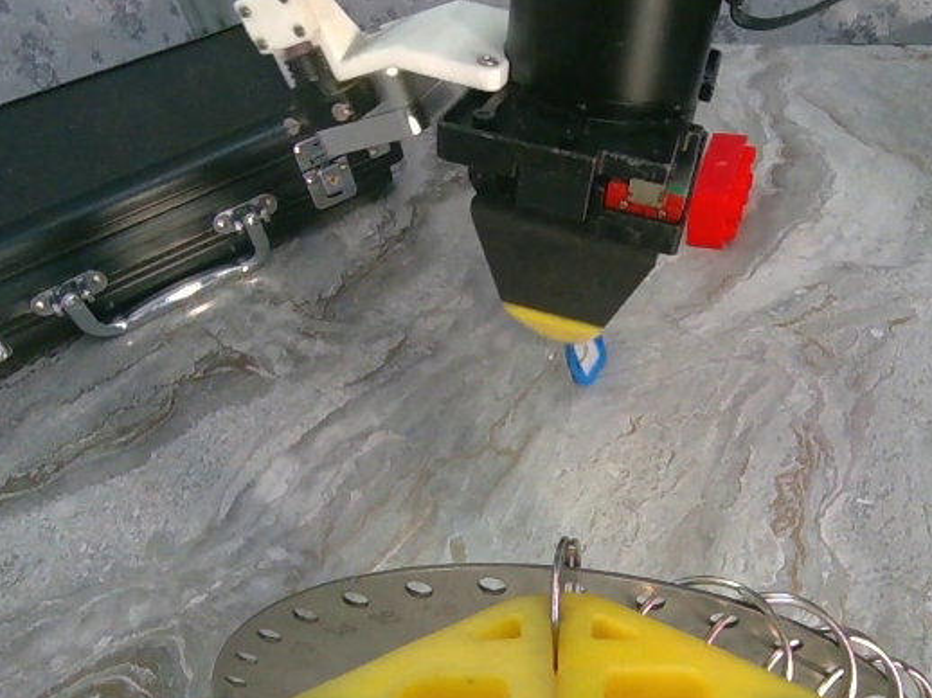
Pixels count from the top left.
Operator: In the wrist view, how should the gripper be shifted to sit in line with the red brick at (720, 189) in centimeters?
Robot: right 8.4 and up 0.2
